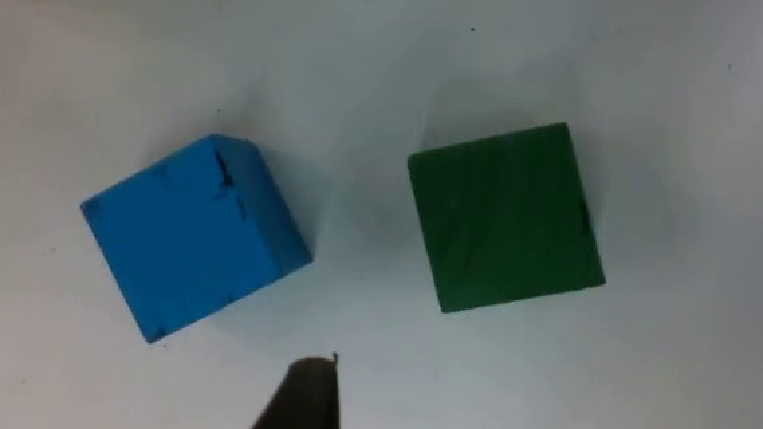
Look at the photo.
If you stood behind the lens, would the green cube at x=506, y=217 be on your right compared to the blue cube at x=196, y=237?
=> yes
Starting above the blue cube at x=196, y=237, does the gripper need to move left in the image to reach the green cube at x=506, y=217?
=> no
